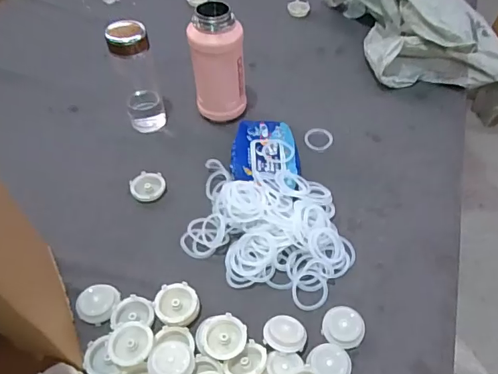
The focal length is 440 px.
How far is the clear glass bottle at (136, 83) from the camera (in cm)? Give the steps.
Edge pixels: (122, 20), (151, 132)
Real size ≈ 21.5 cm
Size in the image = √((151 - 122)² + (132 - 20)²) = 116 px
Depth = focal length · real size / size in the image = 440 · 21.5 / 116 = 81.6 cm
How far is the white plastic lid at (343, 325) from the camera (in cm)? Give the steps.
Edge pixels: (321, 327), (365, 327)
Real size ≈ 6.1 cm
Size in the image = 365 - 321 = 44 px
Depth = focal length · real size / size in the image = 440 · 6.1 / 44 = 61.0 cm
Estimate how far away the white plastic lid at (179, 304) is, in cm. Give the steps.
Edge pixels: (153, 304), (200, 304)
Real size ≈ 6.6 cm
Size in the image = 200 - 153 = 47 px
Depth = focal length · real size / size in the image = 440 · 6.6 / 47 = 61.8 cm
